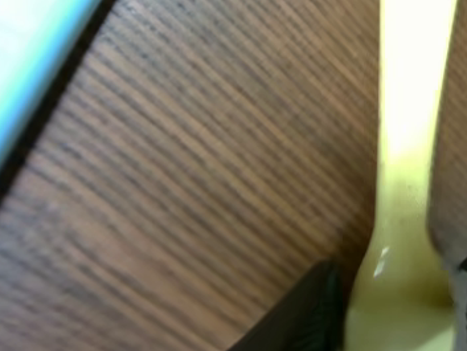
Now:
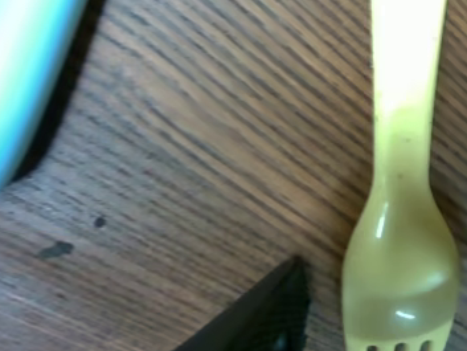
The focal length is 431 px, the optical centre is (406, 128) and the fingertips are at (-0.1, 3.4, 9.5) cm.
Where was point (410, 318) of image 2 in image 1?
out of view
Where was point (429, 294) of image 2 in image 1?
out of view
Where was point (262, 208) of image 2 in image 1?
[185, 345]
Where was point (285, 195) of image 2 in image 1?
[210, 330]
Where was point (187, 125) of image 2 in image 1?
[111, 259]
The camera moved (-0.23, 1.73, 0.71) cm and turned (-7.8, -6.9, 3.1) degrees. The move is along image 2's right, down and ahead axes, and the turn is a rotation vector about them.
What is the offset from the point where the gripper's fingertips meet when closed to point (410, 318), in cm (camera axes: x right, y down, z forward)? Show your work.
Match in image 1: out of view, so can't triangulate
Depth by eye: about 9.7 cm
Right of the camera = (x - centre x) * depth / focal length = (410 - 406) * 9.7 / 431 = 0.1 cm
Down from the camera = (y - centre y) * depth / focal length = (318 - 128) * 9.7 / 431 = 4.3 cm
Offset = (right, down, depth) - fingertips = (0.1, 4.3, 9.7) - (-0.1, 3.4, 9.5) = (0.2, 0.9, 0.2) cm
Between the fingers? yes
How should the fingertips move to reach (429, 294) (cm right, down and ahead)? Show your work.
Match in image 1: out of view, so can't triangulate
Depth by eye: about 9.7 cm
Right of the camera = (x - centre x) * depth / focal length = (429 - 406) * 9.7 / 431 = 0.5 cm
Down from the camera = (y - centre y) * depth / focal length = (294 - 128) * 9.7 / 431 = 3.7 cm
Offset = (right, down, depth) - fingertips = (0.5, 3.7, 9.7) - (-0.1, 3.4, 9.5) = (0.6, 0.3, 0.2) cm
Between the fingers? yes
